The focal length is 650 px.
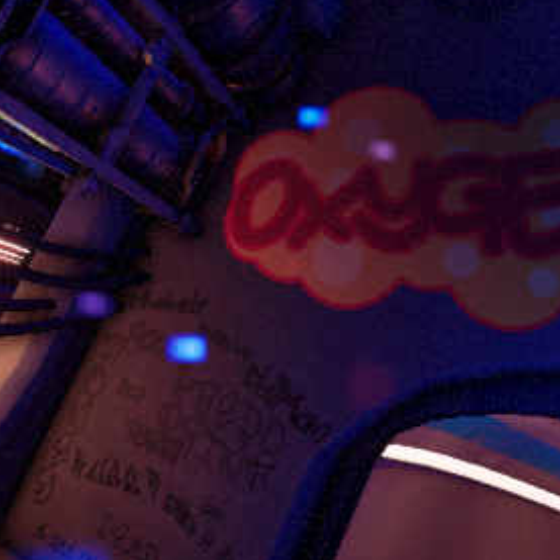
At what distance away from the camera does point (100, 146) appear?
8.49 m

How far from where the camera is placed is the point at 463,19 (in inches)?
439

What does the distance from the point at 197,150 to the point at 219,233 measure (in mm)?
1664

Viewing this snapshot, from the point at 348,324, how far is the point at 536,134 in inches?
170

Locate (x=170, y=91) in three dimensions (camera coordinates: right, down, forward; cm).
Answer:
(-191, -330, 1090)

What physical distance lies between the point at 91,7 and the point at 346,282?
5776 mm

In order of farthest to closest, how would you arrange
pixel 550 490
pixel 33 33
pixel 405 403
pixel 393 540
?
pixel 550 490 → pixel 393 540 → pixel 405 403 → pixel 33 33

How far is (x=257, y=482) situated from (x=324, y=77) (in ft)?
23.4

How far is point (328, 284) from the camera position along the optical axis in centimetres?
1094

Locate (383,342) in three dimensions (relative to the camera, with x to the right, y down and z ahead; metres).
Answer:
(1.62, 0.93, 10.49)

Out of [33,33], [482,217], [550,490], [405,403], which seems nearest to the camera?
[33,33]

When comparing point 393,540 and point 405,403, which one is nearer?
point 405,403

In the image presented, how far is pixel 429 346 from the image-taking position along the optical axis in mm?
10279

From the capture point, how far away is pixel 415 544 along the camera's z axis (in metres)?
25.0

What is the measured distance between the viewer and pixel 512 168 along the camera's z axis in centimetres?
1042

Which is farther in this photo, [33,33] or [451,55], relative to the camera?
[451,55]

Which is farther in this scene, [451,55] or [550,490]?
[550,490]

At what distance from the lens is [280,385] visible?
1084 centimetres

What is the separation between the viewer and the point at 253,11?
9461 millimetres

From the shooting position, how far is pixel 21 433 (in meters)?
11.2

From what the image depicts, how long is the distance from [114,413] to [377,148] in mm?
6548

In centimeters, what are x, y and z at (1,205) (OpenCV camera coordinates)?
(-564, -156, 1276)

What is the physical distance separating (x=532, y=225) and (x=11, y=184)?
10.2m
